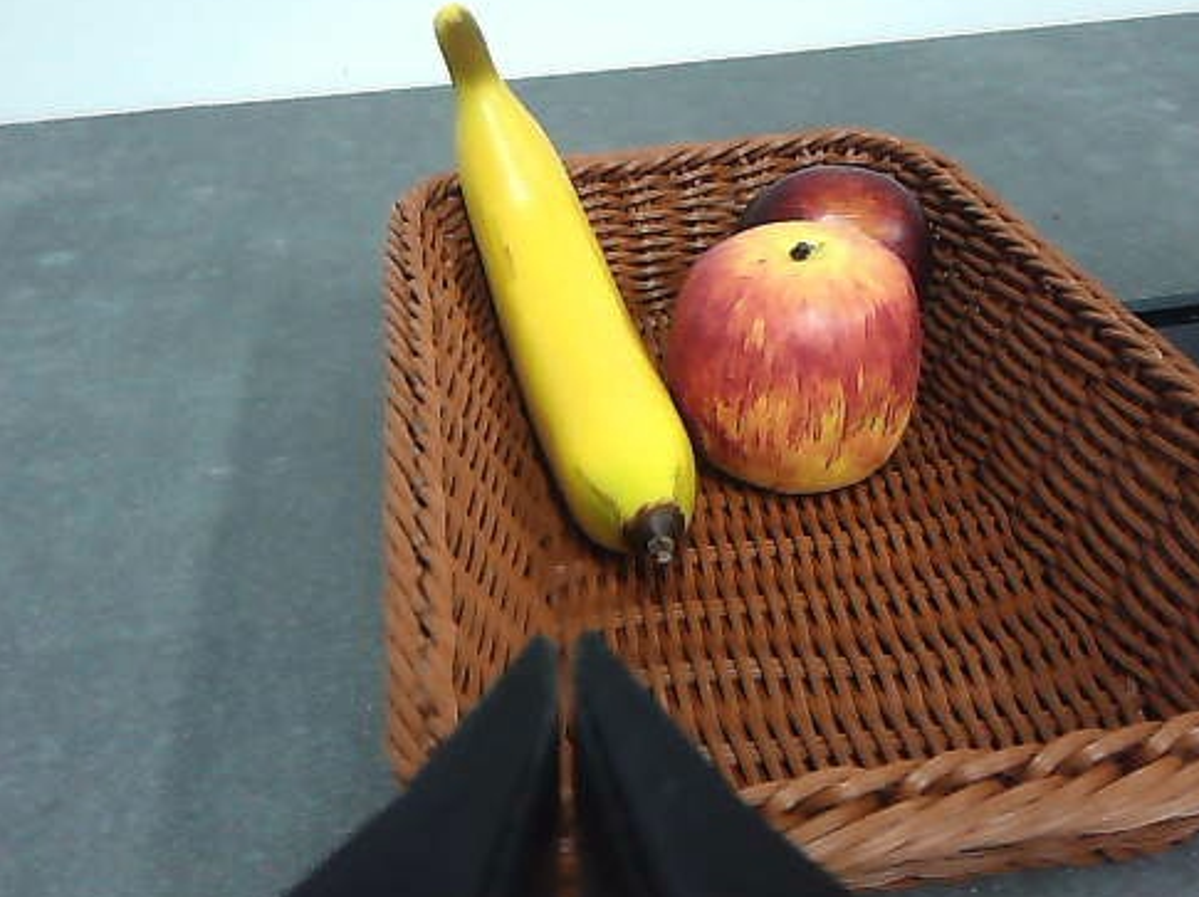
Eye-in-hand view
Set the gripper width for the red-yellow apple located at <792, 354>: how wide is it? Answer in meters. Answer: 0.067 m
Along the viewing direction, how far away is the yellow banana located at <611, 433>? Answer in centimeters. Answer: 28.2 cm
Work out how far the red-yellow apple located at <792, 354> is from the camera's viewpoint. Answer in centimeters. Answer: 28.7 cm
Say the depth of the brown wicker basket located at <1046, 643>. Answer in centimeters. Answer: 27.1 cm
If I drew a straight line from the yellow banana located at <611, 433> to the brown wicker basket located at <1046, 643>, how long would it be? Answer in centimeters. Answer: 11.6 cm
